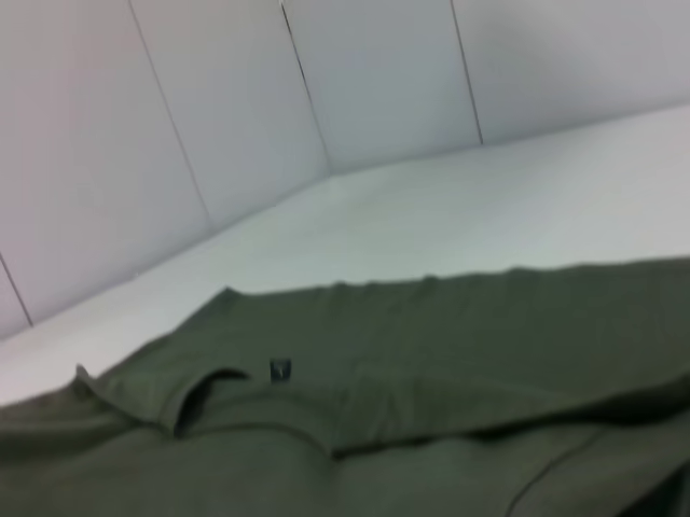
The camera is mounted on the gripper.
[INFO] camera range to point (x=563, y=247) (cm): 61.2
[INFO] 3D dist point (x=45, y=134) to the shirt @ (x=431, y=355) (cm): 79.3
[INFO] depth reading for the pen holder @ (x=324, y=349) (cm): No pen holder in this image
[INFO] point (x=164, y=470) depth from viewpoint (cm): 43.1
